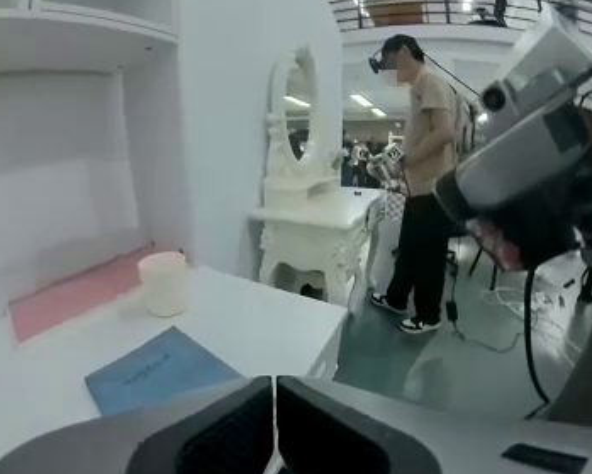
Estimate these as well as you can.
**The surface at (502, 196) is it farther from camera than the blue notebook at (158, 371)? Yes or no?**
no

